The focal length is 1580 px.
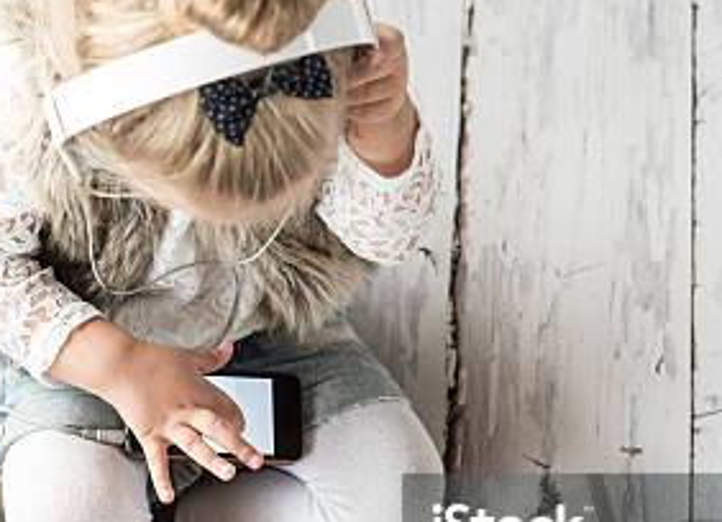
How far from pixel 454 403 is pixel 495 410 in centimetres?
3

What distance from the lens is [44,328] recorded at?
900mm

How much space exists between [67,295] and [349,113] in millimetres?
198

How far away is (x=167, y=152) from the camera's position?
0.75 m

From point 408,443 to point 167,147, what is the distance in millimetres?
347

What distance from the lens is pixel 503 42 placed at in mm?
1217

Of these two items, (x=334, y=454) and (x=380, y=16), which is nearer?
(x=334, y=454)

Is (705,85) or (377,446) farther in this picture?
(705,85)

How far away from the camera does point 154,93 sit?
722 millimetres

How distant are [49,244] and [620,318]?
1.48 ft

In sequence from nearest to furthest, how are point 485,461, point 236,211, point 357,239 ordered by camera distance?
point 236,211, point 357,239, point 485,461

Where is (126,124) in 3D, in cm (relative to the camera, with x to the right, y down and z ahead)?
(-11, -7, 75)

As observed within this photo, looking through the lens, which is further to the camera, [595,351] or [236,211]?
[595,351]

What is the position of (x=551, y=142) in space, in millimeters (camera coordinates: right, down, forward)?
(142, -88, 1199)

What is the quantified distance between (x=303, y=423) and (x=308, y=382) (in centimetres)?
3

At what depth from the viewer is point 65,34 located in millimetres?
757

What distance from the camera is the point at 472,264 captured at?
45.9 inches

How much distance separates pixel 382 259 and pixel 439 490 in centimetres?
18

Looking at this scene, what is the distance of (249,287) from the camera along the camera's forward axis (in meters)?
0.96

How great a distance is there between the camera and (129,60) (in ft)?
2.37

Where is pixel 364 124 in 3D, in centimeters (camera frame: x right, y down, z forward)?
(0, -7, 88)

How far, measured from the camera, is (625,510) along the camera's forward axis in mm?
1123

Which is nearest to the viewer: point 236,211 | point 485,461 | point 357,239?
point 236,211
